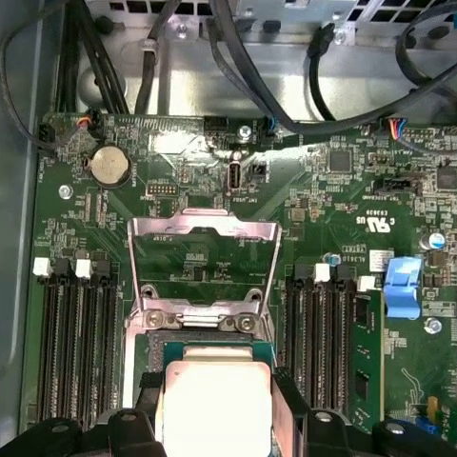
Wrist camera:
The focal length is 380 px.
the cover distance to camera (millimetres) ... 198
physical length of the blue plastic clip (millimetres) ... 31
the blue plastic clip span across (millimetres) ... 18
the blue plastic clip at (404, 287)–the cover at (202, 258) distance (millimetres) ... 105
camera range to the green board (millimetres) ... 201
